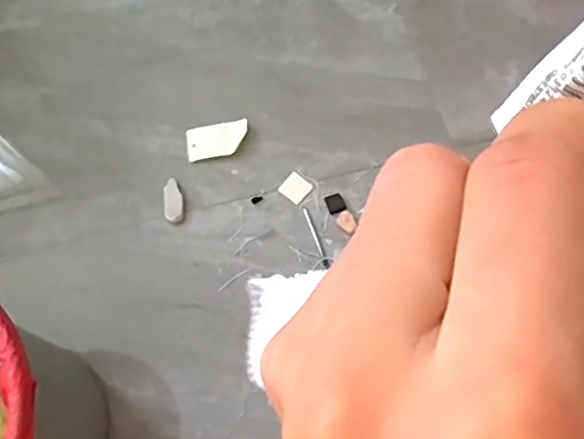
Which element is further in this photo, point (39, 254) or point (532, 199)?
point (39, 254)

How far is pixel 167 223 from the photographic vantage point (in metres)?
0.753

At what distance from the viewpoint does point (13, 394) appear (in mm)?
423

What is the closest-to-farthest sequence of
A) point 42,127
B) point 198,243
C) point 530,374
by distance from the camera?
point 530,374, point 198,243, point 42,127

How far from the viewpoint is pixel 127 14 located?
0.872m

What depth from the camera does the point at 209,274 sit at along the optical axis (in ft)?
2.375

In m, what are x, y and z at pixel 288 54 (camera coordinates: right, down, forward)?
(-0.005, -0.238, 0.829)

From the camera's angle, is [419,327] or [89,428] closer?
[419,327]

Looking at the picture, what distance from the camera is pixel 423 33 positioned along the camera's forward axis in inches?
33.71

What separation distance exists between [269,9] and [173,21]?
150 mm

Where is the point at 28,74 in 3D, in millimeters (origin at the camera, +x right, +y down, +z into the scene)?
(-387, -213, 841)

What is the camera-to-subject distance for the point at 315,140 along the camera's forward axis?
2.576 feet

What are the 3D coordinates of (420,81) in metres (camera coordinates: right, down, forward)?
(0.188, -0.201, 0.836)

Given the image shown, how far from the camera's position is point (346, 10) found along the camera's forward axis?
0.859 metres

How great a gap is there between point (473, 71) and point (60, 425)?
0.731 metres

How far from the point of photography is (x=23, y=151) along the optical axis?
80.8 cm

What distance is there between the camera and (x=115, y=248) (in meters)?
0.744

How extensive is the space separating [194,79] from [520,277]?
0.797 m

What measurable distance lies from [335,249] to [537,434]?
0.669 m

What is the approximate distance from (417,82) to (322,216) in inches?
10.09

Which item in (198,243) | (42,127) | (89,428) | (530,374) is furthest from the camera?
(42,127)

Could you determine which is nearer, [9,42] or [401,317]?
[401,317]

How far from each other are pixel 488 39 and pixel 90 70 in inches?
23.45
